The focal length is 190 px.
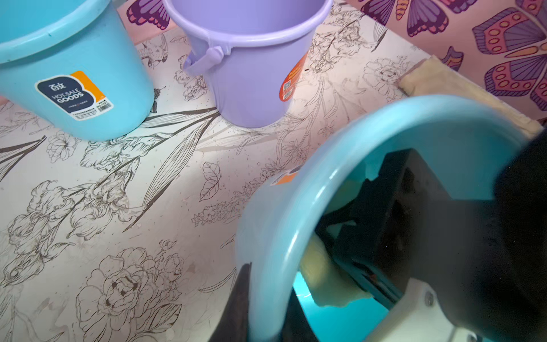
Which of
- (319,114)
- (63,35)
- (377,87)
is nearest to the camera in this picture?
(63,35)

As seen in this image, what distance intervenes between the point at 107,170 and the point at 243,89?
267 millimetres

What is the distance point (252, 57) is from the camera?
8.54 inches

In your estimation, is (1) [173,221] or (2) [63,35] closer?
(2) [63,35]

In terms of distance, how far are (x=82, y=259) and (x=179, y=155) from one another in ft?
0.630

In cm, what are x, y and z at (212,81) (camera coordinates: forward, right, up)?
(27.7, -7.4, 11.6)

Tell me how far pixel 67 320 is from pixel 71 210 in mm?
142

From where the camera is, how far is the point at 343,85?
0.416 meters

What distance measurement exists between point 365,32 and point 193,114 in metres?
0.475

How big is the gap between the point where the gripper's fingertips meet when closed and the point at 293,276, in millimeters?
37

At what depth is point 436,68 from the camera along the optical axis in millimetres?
418

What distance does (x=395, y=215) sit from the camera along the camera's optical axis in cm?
9.7

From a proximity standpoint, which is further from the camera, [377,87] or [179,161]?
[377,87]

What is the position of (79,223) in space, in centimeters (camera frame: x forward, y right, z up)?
(29.2, -28.2, -7.9)

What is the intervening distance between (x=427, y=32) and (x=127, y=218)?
74.8 centimetres

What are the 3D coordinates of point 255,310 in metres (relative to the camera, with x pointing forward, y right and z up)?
(0.068, -0.003, -0.047)

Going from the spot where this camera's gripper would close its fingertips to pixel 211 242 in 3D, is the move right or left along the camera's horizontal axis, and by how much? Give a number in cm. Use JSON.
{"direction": "left", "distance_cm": 7.8}

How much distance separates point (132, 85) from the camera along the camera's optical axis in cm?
30.2

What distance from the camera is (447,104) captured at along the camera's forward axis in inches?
2.99

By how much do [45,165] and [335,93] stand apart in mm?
553

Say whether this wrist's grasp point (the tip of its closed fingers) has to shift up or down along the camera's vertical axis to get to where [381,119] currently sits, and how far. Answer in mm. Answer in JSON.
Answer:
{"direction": "up", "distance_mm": 67}

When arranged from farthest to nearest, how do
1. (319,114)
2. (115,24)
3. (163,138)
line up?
(319,114) > (163,138) > (115,24)

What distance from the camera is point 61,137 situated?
35.4cm

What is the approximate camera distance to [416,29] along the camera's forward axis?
0.486 m

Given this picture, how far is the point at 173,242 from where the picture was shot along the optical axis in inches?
11.10

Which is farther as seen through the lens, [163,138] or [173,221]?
[163,138]

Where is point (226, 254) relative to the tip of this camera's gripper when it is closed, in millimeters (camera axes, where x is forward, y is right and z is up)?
(181, -55, -67)
